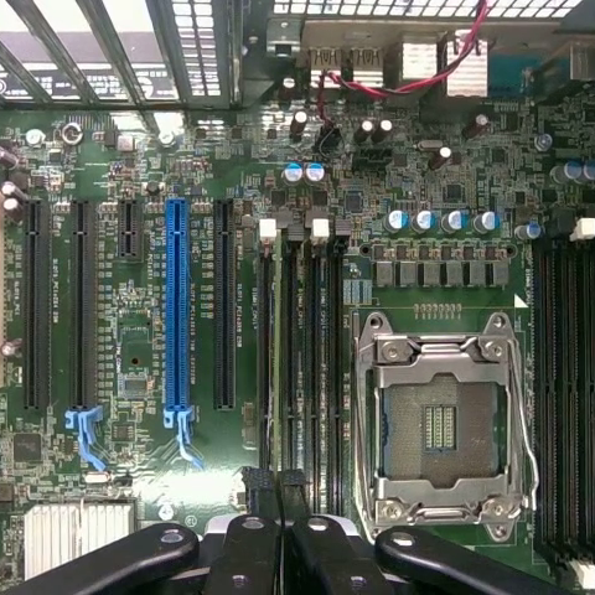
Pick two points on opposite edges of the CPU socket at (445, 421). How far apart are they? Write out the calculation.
True size ≈ 8.4 cm
Endpoints: (445, 335), (445, 523)
Size in the image = 523 − 335 = 188 px
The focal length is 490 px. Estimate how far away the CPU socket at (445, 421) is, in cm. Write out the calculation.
Depth = focal length × true size ÷ size in the image = 490 × 8.4 ÷ 188 = 21.9 cm
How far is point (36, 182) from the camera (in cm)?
21.7
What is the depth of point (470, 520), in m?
0.21
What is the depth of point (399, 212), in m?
0.21
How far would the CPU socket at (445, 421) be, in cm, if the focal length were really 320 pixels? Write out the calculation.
Depth = focal length × true size ÷ size in the image = 320 × 8.4 ÷ 188 = 14.3 cm
